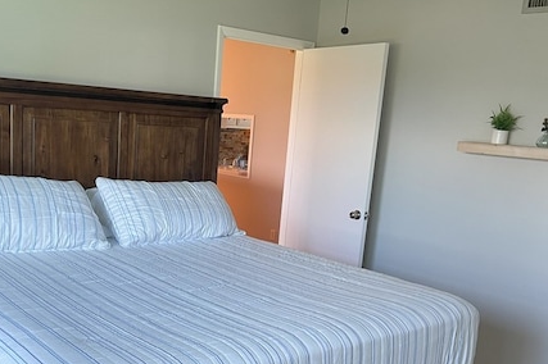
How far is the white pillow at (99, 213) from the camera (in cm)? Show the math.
Edge pixels: (90, 187), (114, 240)
Actual span ≈ 31.8 cm
Span in the image = √((114 − 90)² + (240 − 187)²) = 58 px
Focal length ≈ 600 px
Depth = focal length × actual span ÷ span in the image = 600 × 31.8 ÷ 58 = 329.0 cm
